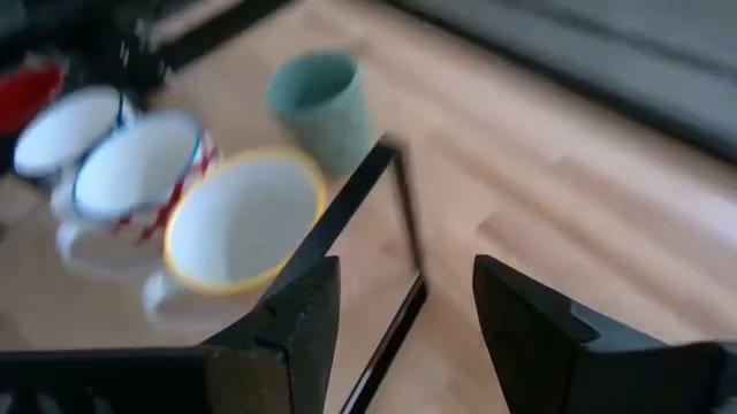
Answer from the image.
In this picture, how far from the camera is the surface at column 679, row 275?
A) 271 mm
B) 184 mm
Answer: A
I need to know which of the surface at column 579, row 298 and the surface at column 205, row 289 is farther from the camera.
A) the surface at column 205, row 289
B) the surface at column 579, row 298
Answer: B
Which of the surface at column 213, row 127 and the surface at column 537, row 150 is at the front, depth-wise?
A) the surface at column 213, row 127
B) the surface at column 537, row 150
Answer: B
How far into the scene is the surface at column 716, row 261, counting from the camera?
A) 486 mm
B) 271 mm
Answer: B
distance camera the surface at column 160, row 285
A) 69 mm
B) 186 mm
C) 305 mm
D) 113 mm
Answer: B
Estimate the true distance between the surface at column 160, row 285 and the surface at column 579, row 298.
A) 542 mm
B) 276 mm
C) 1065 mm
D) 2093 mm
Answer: B
